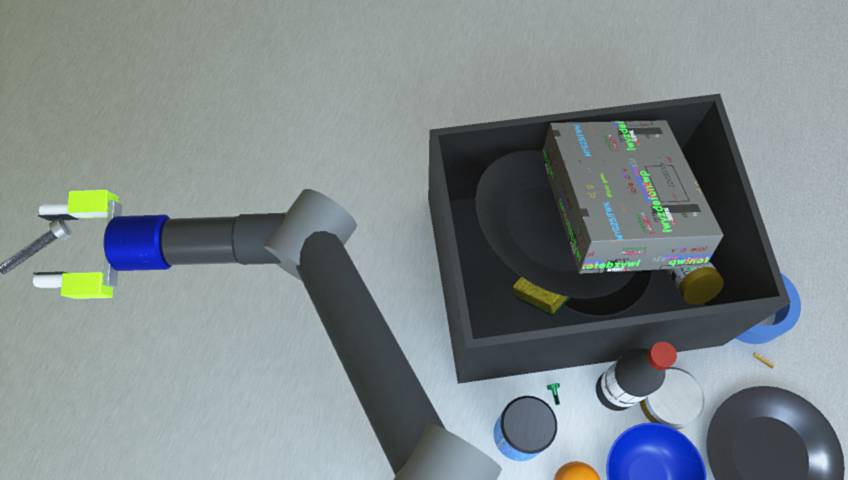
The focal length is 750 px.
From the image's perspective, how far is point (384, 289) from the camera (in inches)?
45.01

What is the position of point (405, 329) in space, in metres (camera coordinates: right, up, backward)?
(-0.028, -0.134, -1.120)

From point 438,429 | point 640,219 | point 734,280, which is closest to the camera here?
point 438,429

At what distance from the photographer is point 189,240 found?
73.6 cm

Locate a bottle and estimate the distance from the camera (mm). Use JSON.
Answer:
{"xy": [634, 376], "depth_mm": 932}

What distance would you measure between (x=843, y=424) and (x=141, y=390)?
101.3 centimetres

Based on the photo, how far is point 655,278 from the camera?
1148 mm

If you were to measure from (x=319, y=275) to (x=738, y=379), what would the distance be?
0.711 m

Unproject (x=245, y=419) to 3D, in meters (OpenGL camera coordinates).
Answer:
(-0.256, -0.257, -1.071)

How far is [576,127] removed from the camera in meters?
0.988

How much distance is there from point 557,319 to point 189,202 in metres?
0.608

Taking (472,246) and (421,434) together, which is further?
(472,246)

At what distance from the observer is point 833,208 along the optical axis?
3.923 feet

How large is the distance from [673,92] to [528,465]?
0.672 m

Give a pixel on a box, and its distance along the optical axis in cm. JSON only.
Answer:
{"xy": [628, 197], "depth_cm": 91.0}

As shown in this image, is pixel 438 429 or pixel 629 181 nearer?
pixel 438 429

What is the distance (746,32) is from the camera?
1321 millimetres

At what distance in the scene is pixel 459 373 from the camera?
1034mm

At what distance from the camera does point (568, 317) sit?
1.125 m
